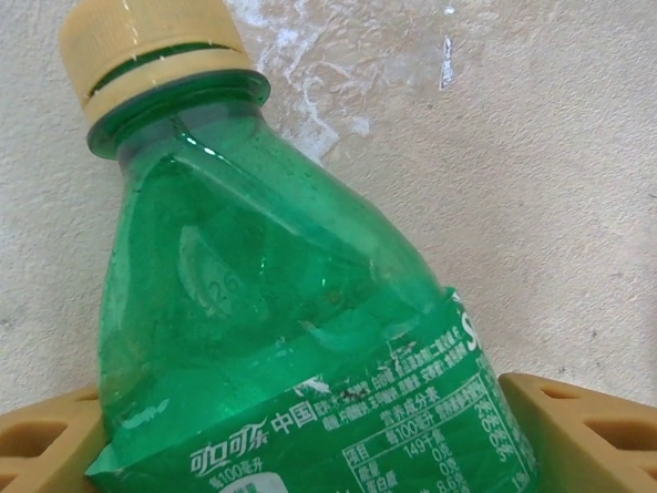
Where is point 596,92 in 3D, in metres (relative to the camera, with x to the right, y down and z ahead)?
(0.068, -0.039, 0.107)

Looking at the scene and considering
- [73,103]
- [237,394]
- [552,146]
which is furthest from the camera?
[552,146]

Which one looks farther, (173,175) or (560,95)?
(560,95)

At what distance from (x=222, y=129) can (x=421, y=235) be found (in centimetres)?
5.6

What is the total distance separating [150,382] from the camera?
63 millimetres

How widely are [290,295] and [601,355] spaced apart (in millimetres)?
98

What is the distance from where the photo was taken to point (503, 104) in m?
0.103

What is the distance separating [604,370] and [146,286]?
0.117 metres

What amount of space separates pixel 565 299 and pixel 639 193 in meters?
0.034

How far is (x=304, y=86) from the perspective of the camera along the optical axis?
0.310 feet

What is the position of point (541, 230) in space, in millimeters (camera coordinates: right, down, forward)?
(54, -4, 109)

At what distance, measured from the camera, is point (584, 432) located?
6.5cm

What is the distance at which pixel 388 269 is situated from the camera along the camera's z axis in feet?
0.207

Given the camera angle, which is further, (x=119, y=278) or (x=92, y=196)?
(x=92, y=196)

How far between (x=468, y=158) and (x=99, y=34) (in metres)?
0.080

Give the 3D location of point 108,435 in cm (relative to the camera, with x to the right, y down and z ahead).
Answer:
(-3.6, 3.1, 7.0)

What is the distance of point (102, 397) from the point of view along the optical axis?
6.7cm

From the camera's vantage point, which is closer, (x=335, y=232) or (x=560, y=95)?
(x=335, y=232)

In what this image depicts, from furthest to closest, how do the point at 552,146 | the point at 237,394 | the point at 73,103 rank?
the point at 552,146, the point at 73,103, the point at 237,394

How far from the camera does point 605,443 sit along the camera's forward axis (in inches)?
2.42

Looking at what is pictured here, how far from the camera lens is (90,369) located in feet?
0.305

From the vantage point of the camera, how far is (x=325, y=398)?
0.059 metres

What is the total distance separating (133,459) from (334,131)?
0.238 feet
